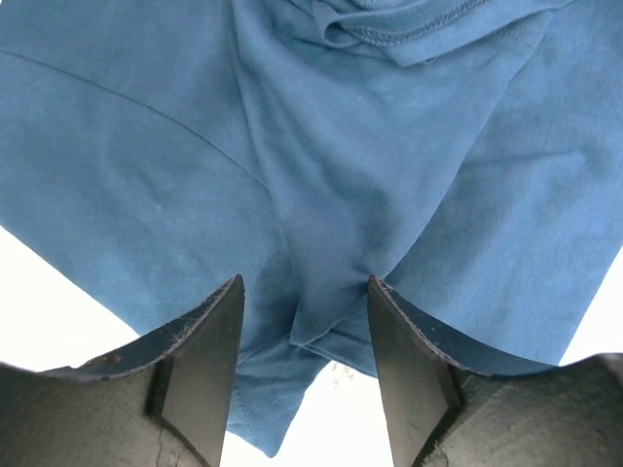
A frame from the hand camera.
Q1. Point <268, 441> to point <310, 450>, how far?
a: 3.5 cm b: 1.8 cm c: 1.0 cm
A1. a

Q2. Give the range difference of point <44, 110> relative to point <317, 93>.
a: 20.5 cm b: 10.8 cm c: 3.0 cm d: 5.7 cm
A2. c

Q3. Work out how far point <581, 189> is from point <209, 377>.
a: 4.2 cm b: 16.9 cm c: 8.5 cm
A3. b

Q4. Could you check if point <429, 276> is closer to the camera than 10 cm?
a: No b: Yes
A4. a

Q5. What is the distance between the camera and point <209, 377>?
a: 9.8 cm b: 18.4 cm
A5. a

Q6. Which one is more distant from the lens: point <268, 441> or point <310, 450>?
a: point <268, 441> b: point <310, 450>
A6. b

